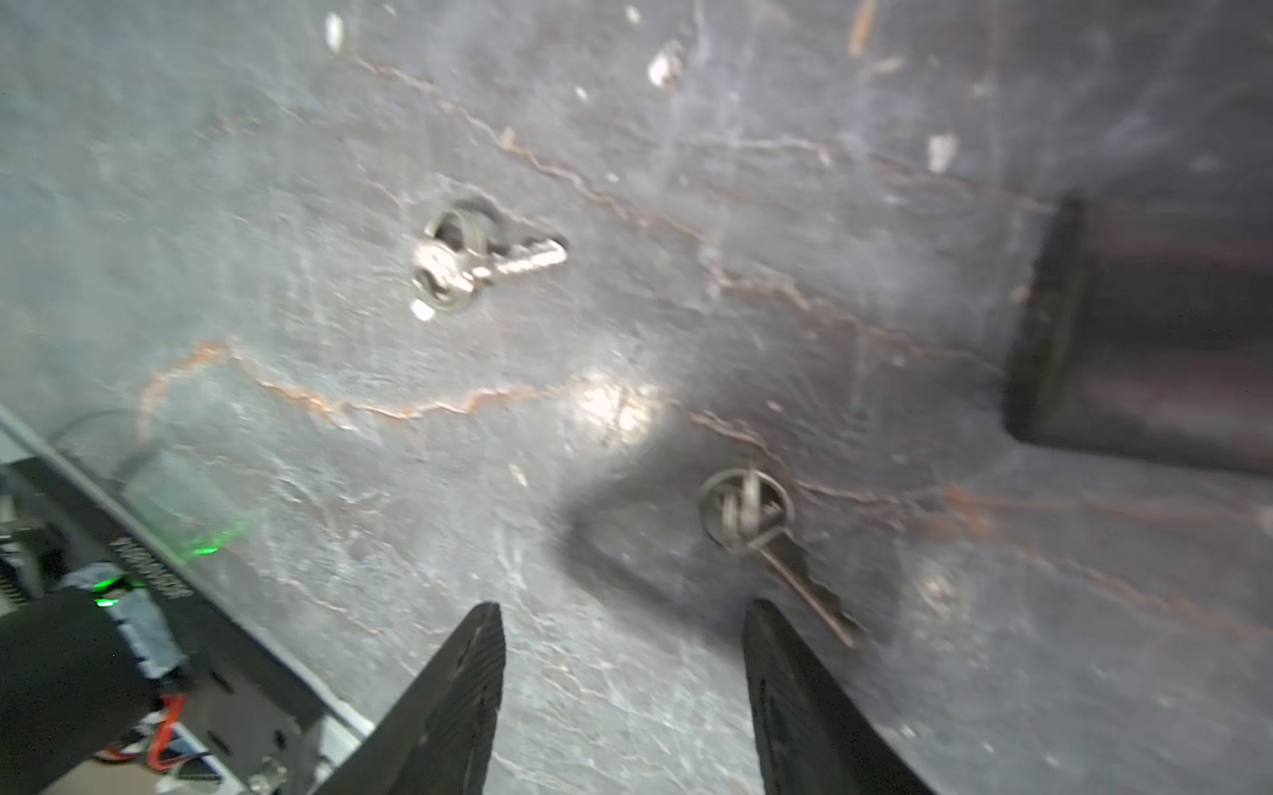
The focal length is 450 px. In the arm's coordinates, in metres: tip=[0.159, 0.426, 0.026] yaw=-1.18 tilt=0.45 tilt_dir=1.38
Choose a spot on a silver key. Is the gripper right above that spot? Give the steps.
Silver key: pixel (453, 269)
Where the gripper would land: (642, 593)
Error right in the picture ≈ -0.043 m
Error up in the picture ≈ 0.071 m
Picture right, in the arm's axes = (cos(yaw), sin(yaw)) = (cos(-1.18), sin(-1.18)) = (0.381, -0.925)
Picture up, in the arm's axes = (-sin(yaw), cos(yaw)) = (0.925, 0.381)
Move = error right × picture right + error up × picture up = -0.043 × (0.381, -0.925) + 0.071 × (0.925, 0.381) = (0.049, 0.067) m
New position = tip + move = (0.159, 0.426) + (0.049, 0.067) = (0.208, 0.493) m
Length of the move = √(0.049² + 0.067²) = 0.083 m
Lined up (within 0.02 m)? 0.083 ≥ 0.02, so no
